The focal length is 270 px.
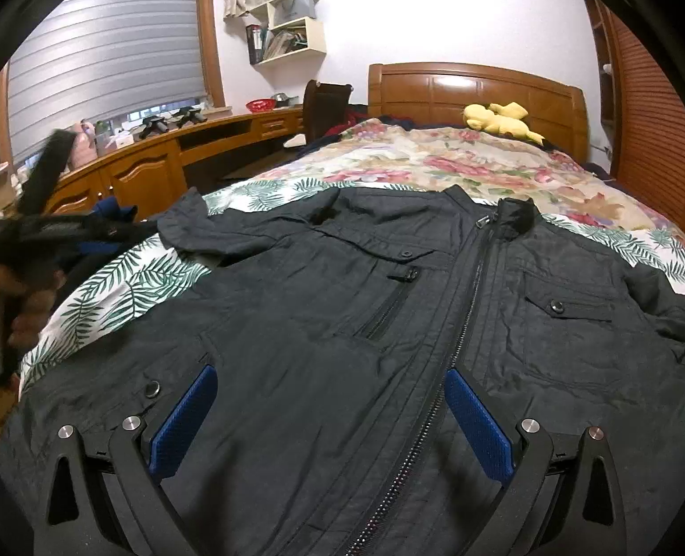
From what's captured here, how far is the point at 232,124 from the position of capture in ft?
4.141

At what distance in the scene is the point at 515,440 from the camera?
58 millimetres

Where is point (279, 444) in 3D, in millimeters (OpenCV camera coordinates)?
(-33, 89, 123)

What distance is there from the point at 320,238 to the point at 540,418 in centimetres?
28.3

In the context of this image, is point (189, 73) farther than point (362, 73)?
No

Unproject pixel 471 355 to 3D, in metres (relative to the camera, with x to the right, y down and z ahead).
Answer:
(0.095, 0.056, 0.177)

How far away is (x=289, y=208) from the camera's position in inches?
15.58

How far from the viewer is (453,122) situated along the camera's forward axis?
1368mm

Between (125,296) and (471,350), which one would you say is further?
(125,296)

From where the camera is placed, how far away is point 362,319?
22.2 centimetres

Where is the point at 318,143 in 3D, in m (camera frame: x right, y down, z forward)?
(-0.106, -0.630, 1.169)

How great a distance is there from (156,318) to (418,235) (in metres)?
0.310

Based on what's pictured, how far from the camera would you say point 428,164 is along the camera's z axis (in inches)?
29.80

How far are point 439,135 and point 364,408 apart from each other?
1423 millimetres

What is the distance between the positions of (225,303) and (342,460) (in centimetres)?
17.6

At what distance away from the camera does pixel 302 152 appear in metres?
1.129

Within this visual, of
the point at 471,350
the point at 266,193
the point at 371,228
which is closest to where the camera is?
the point at 471,350

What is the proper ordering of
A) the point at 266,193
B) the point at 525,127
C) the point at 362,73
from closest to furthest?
the point at 266,193
the point at 525,127
the point at 362,73

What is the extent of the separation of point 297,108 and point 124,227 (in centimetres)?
187.7

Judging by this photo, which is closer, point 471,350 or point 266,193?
point 471,350

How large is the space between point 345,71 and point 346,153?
1215 mm

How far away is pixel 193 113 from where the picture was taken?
3.721 ft

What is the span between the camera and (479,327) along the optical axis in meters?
0.200
